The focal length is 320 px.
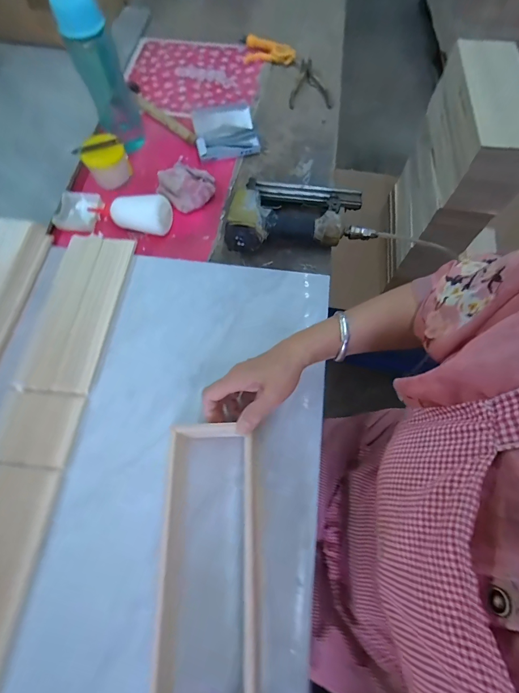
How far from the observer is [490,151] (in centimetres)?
47.6

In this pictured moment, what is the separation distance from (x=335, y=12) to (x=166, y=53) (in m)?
0.459

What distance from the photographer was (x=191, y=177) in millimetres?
618

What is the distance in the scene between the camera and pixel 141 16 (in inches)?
34.17

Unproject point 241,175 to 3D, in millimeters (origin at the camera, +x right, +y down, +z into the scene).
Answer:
(-38, -356, 675)

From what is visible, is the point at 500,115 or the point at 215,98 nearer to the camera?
the point at 500,115

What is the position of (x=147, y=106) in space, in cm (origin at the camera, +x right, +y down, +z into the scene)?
(-25.1, -53.5, 72.4)

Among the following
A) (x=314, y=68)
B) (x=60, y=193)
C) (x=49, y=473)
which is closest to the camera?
(x=49, y=473)

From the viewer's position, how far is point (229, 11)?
3.020 feet

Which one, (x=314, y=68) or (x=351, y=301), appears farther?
(x=351, y=301)

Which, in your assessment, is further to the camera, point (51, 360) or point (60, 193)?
point (60, 193)

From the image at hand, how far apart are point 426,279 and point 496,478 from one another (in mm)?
244

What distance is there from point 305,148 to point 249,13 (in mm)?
582

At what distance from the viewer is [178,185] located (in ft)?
1.989

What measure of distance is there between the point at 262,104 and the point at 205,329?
0.592 m

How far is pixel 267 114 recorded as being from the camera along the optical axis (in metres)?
0.730

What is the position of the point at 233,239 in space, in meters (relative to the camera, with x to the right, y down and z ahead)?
(-0.044, -0.178, 0.536)

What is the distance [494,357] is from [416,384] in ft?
0.226

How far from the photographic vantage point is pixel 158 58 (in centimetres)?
81.4

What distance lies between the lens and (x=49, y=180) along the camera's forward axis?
606 mm

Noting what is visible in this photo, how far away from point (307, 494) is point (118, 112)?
2.593 ft

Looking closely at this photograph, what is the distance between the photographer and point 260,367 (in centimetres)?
38.6

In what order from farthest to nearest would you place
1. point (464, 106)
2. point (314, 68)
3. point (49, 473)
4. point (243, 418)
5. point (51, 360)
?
point (314, 68) → point (464, 106) → point (51, 360) → point (49, 473) → point (243, 418)
